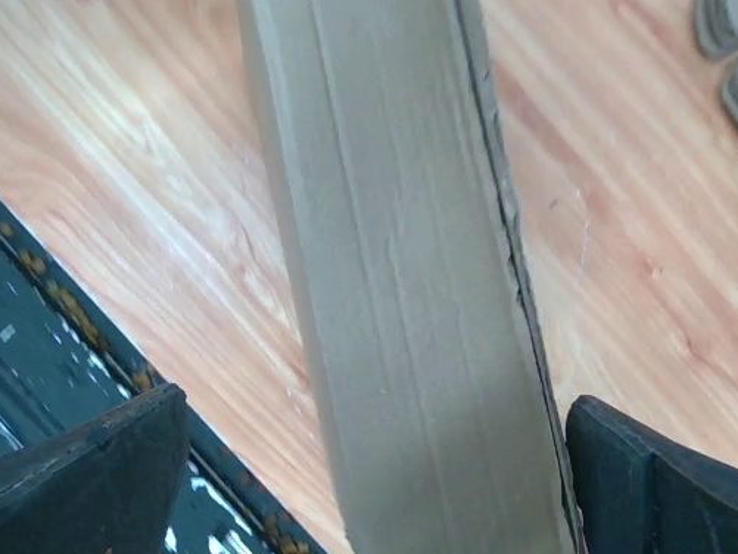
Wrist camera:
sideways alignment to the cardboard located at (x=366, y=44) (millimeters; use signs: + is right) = -4
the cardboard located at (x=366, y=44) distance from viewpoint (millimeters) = 179
